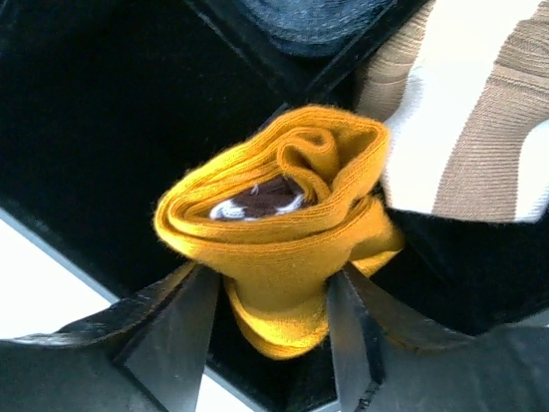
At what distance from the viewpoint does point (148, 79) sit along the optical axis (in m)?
0.168

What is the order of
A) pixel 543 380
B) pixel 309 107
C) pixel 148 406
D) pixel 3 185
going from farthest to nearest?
pixel 3 185 → pixel 309 107 → pixel 148 406 → pixel 543 380

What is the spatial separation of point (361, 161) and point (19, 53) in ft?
0.380

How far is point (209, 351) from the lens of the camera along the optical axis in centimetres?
14.2

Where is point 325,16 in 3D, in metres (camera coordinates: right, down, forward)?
(0.013, -0.050, 0.103)

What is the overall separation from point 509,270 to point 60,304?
0.867ft

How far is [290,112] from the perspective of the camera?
0.101 m

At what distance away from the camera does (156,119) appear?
0.177m

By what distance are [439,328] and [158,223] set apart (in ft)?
0.241

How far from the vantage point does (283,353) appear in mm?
145

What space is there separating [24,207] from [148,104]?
0.231 feet

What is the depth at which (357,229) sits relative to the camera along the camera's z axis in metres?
0.106

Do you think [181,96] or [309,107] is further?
[181,96]

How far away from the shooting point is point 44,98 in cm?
15.2

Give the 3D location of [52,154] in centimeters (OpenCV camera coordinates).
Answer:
(-8.0, -1.9, 14.2)

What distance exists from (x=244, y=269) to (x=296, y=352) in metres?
0.056

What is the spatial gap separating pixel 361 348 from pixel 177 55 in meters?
0.136

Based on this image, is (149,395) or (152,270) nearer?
(149,395)

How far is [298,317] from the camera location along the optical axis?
0.433ft

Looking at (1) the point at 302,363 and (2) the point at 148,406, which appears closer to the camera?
(2) the point at 148,406

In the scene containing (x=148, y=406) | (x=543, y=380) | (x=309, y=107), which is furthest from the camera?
(x=309, y=107)

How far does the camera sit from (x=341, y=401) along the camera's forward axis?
103 millimetres

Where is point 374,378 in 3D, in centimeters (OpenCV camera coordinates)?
(1.7, 2.9, 6.4)
